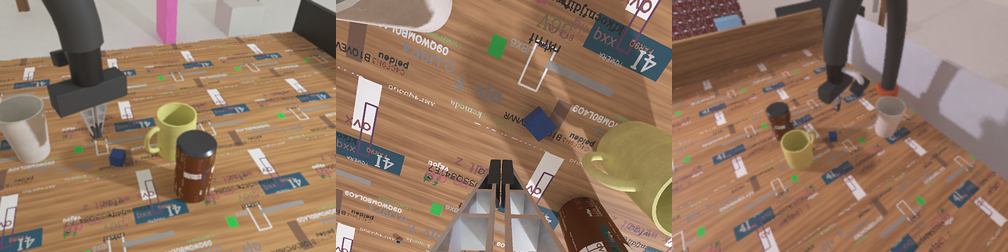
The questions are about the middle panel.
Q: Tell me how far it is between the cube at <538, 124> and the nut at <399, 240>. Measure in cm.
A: 28.9
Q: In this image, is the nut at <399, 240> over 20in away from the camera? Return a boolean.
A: false
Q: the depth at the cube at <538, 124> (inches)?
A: 7.3
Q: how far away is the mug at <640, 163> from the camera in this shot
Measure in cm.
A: 15.4
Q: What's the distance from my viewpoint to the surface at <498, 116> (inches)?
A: 8.3
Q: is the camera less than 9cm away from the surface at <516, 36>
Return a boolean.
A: false
